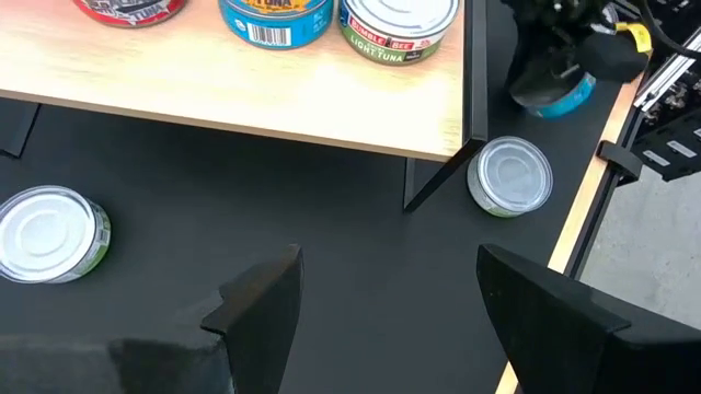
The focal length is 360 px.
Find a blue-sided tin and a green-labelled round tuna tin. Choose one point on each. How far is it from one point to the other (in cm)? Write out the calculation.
Blue-sided tin: pixel (274, 31), depth ≈ 23.6 cm
Green-labelled round tuna tin: pixel (392, 29), depth ≈ 23.3 cm
Gap in the image plane ≈ 7.9 cm
Depth gap = 23.6 - 23.3 = 0.3 cm
Distance = sqrt(gap in the image plane^2 + depth gap^2) = sqrt(7.9^2 + 0.3^2) = 7.9 cm
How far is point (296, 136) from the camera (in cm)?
24.3
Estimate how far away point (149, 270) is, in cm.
34.2
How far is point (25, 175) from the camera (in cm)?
34.9
